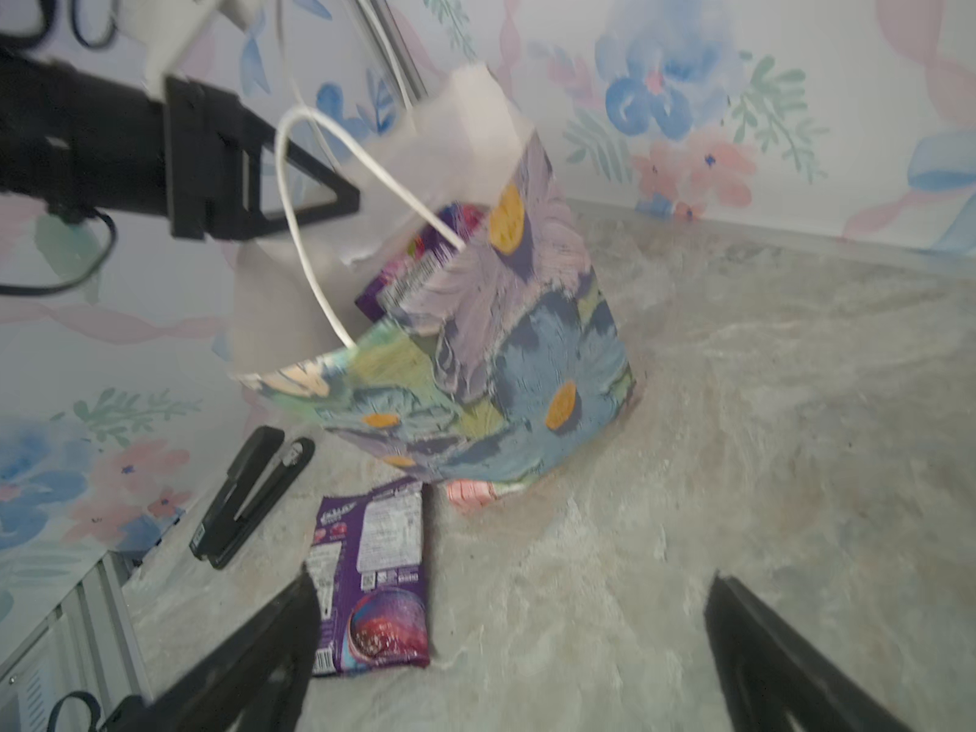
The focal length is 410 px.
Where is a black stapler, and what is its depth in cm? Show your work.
Location: (251, 493)
Edges: (226, 476), (269, 511)
Apparent size = √((269 − 226)² + (511 − 476)²) = 55 px
Actual size ≈ 6.1 cm
Depth = focal length × actual size ÷ apparent size = 410 × 6.1 ÷ 55 = 45.5 cm
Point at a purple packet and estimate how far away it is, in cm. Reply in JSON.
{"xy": [373, 571], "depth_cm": 36.3}
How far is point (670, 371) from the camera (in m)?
0.403
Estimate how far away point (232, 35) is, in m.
0.479
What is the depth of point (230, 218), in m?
0.222
